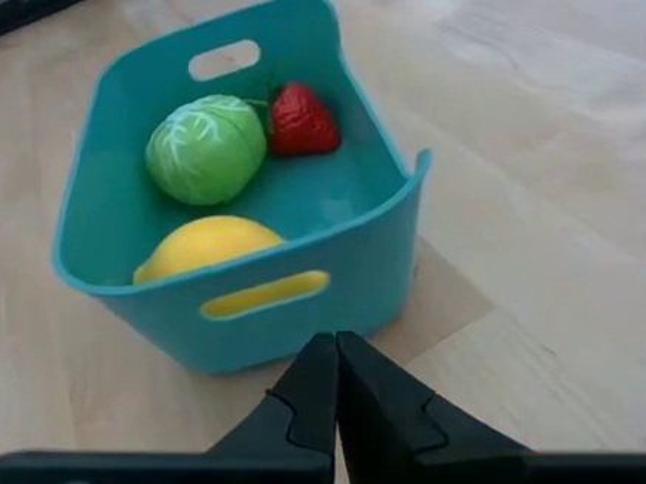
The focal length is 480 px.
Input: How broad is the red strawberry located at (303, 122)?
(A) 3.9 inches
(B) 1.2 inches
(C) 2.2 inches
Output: (B)
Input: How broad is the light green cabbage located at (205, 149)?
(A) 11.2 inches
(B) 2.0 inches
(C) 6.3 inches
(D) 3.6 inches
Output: (B)
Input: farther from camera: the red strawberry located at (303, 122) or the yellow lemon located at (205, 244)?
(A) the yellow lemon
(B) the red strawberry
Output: (B)
